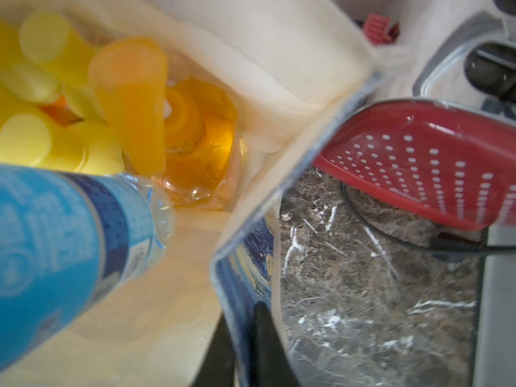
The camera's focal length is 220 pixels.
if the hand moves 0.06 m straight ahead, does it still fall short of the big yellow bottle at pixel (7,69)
yep
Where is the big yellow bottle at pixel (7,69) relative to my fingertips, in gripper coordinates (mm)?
158 left, 92 up and 98 forward
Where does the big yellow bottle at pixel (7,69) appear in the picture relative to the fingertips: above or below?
above
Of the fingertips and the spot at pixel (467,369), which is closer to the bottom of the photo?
the spot at pixel (467,369)
